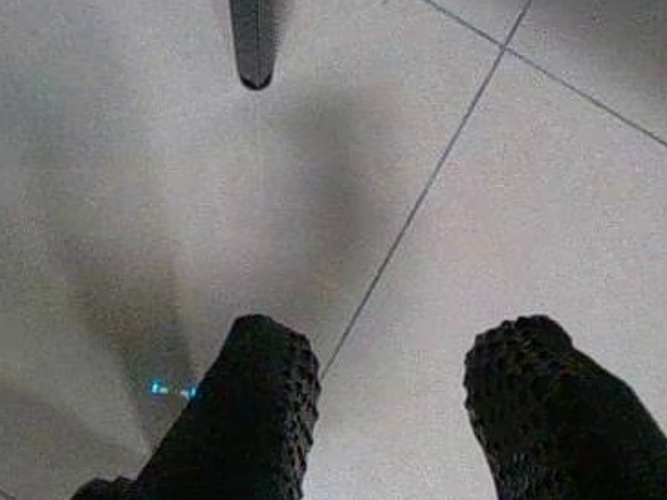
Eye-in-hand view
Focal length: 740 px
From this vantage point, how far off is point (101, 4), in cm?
62.9 cm.
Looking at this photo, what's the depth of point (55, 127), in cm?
61.6 cm.
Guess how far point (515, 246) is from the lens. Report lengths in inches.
25.4 in.
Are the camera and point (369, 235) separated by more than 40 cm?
Yes.
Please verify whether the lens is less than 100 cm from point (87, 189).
Yes.
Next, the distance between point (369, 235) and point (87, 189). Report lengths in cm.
23.6 cm.
